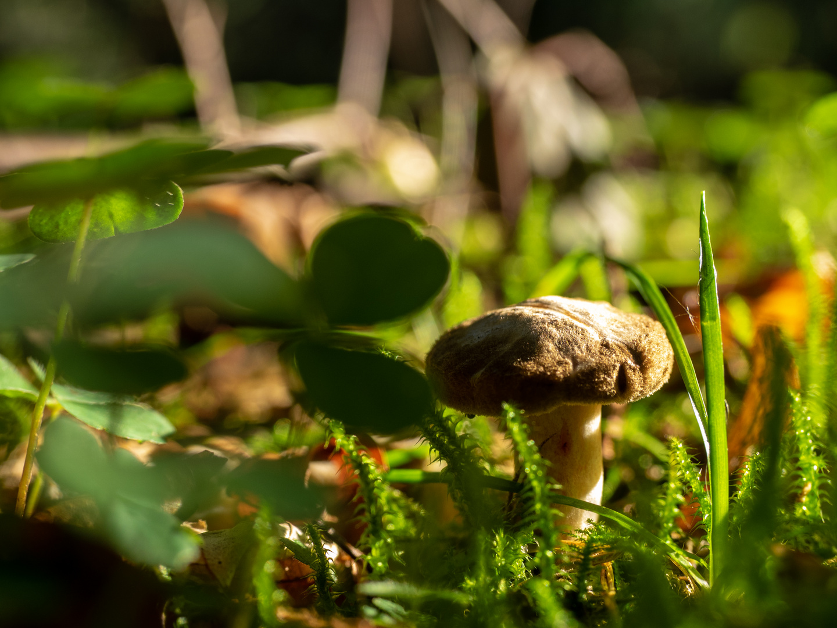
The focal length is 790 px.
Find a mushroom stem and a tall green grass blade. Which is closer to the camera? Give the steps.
Mushroom stem: at (572, 456), depth ≈ 14.0 cm
Tall green grass blade: at (715, 397), depth ≈ 11.8 cm
Compare the depths: 11.8 < 14.0
Closer: tall green grass blade
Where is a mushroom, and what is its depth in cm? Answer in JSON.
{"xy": [553, 377], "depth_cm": 12.1}
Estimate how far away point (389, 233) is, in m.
0.117
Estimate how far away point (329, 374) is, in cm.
10.9
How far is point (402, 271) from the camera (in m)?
0.118
